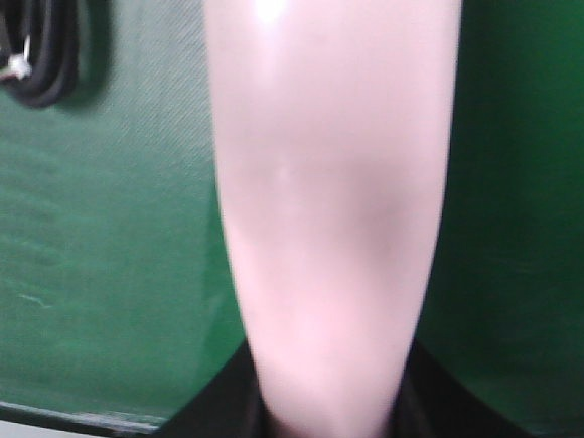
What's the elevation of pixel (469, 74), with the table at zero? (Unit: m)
0.000 m.

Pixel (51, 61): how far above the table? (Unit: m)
0.022 m.

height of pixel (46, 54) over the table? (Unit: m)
0.024 m.

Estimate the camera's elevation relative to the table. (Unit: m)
0.191 m.

